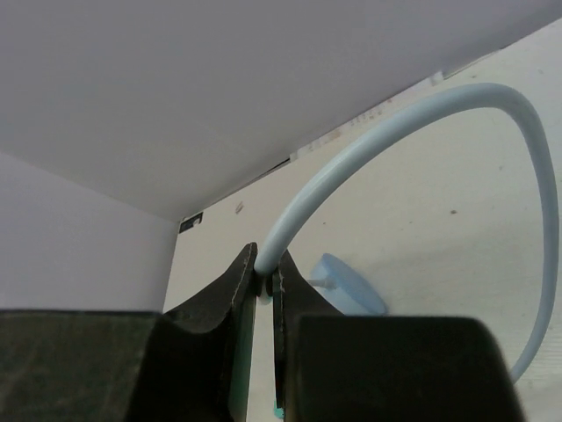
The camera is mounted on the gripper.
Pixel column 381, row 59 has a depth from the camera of 52.9 cm.
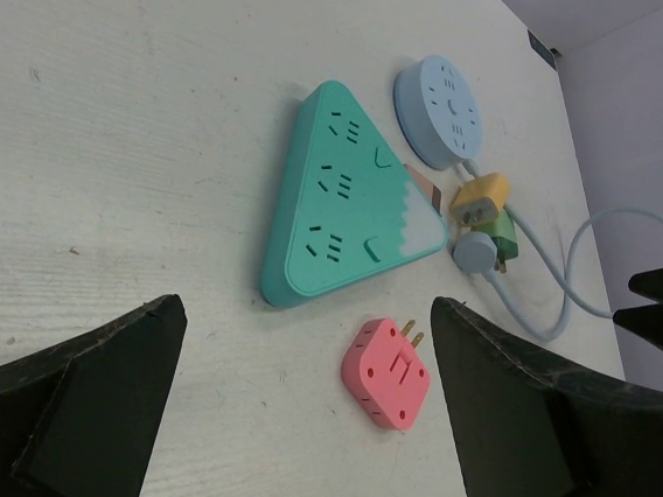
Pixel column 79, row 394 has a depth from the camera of 8.8 cm.
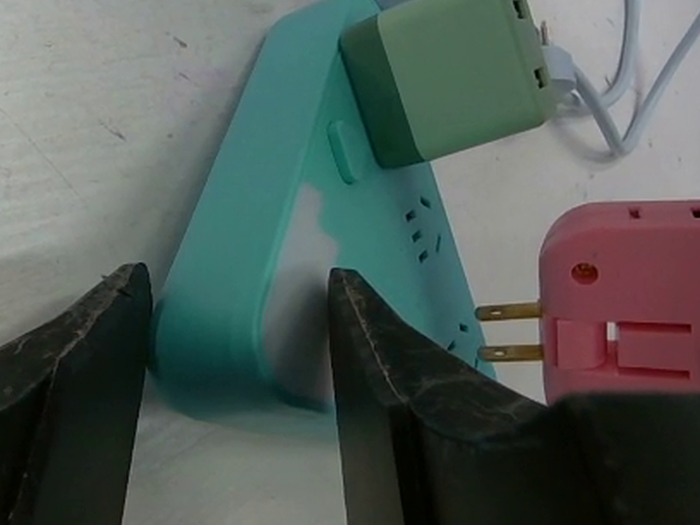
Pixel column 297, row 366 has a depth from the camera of 14.0 cm.
